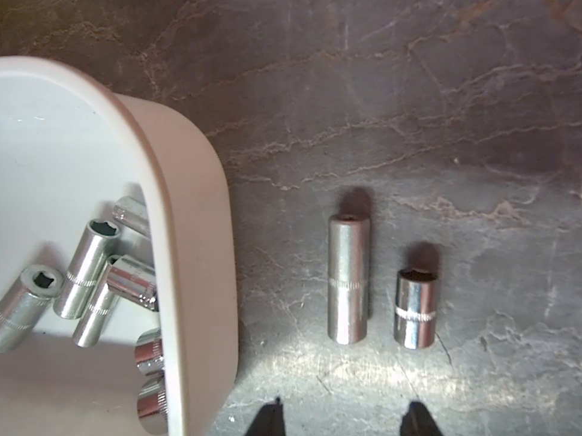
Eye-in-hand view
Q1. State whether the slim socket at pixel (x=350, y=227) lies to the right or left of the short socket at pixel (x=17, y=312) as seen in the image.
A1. Right

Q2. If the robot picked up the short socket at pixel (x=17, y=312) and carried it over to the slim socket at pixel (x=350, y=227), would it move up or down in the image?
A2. Up

